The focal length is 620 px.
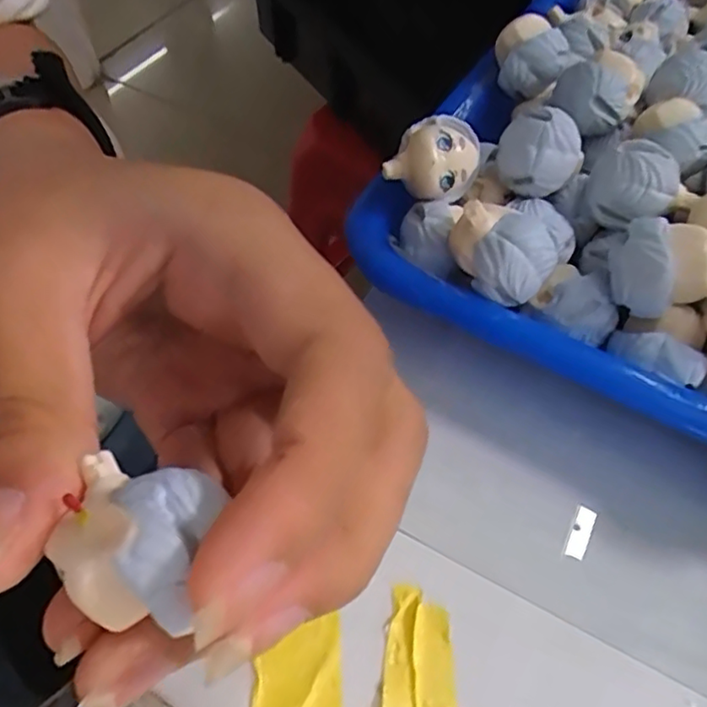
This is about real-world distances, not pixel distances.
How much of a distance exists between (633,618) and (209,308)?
0.408ft

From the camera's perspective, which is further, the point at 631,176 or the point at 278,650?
the point at 631,176

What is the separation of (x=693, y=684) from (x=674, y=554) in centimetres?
3.0

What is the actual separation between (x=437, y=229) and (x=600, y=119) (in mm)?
70

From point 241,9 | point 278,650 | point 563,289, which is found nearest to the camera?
point 278,650

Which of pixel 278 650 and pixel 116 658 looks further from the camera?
pixel 278 650

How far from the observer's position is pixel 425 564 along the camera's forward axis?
0.155m

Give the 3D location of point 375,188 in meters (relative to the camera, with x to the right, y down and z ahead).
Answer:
(0.006, -0.048, 0.181)

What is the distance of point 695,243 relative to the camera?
14.6 cm

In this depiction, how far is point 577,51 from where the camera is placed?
20.7cm

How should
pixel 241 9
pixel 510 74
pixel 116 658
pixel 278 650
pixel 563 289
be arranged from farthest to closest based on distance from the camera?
pixel 241 9 > pixel 510 74 > pixel 563 289 > pixel 278 650 > pixel 116 658

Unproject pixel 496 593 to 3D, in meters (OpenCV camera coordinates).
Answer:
(0.035, 0.058, 0.151)

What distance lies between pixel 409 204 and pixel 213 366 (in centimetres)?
8.5

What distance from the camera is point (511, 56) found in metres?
0.211

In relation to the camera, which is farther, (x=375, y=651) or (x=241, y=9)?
(x=241, y=9)

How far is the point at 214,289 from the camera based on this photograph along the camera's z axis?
107 mm

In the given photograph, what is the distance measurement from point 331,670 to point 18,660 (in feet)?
0.651

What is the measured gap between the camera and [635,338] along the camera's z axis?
161mm

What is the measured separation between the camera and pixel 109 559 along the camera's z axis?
83 millimetres

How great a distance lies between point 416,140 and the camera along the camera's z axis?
0.171 meters

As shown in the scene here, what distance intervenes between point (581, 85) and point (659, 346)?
0.297 ft

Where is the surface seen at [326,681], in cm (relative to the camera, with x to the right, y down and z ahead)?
(-0.6, 7.3, 13.8)

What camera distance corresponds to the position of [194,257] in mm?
108
